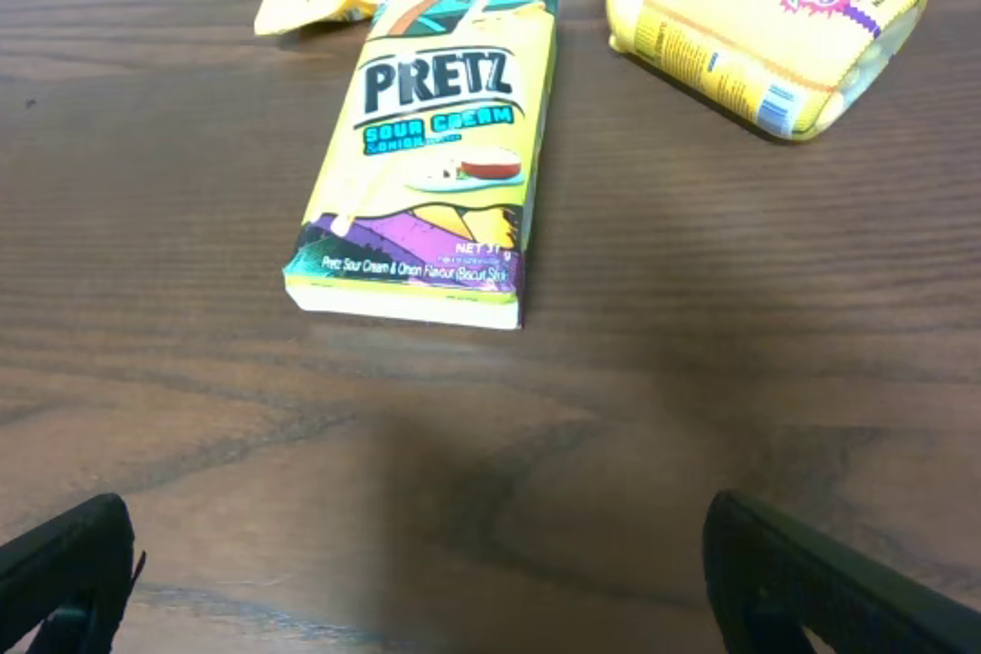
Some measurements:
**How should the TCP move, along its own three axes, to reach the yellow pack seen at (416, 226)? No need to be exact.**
0 inches right / 1 inch up / 4 inches forward

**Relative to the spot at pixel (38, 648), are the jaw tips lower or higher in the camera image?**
higher

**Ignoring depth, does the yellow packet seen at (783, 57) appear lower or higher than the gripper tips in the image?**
higher

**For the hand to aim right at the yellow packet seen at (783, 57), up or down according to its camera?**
up

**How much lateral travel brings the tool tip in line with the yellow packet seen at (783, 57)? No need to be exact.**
5 inches right

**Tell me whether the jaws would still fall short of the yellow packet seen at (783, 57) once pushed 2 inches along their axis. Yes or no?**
yes

